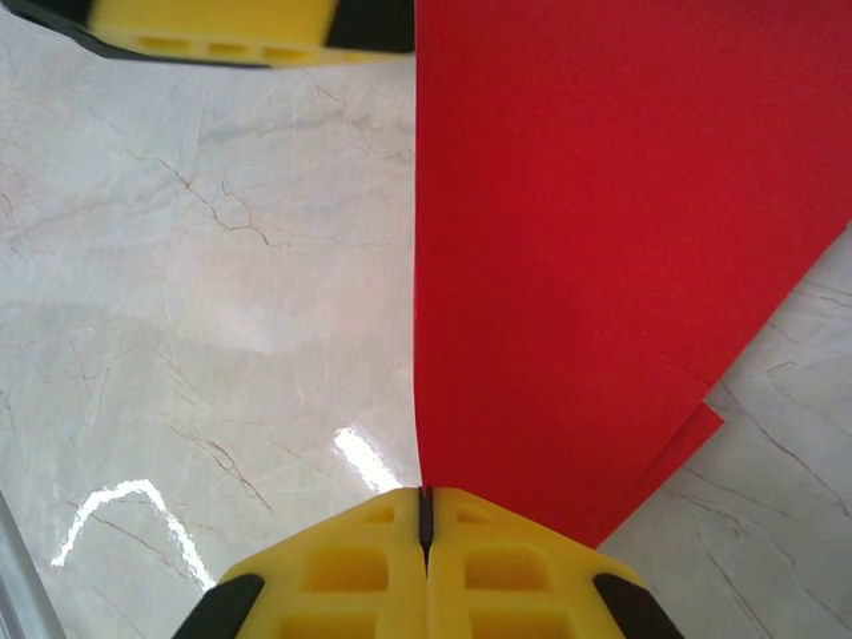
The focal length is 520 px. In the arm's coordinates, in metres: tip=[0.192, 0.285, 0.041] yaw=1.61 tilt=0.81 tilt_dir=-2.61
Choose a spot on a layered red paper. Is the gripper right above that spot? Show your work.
Layered red paper: pixel (634, 163)
Spot straight below the gripper: (488, 502)
Error right in the picture ≈ 0.040 m
Error up in the picture ≈ 0.073 m
Picture right, in the arm's axes = (cos(yaw), sin(yaw)) = (cos(1.61), sin(1.61)) = (-0.039, 0.999)
Picture up, in the arm's axes = (-sin(yaw), cos(yaw)) = (-0.999, -0.039)
Move = error right * picture right + error up * picture up = 0.040 * (-0.039, 0.999) + 0.073 * (-0.999, -0.039) = (-0.074, 0.037) m
Goal = tip + move = (0.192, 0.285) + (-0.074, 0.037) = (0.118, 0.322) m
Distance to move = sqrt((-0.074)^2 + 0.037^2) = 0.083 m
Lined up (within 0.02 m)? 0.083 >= 0.02, so no
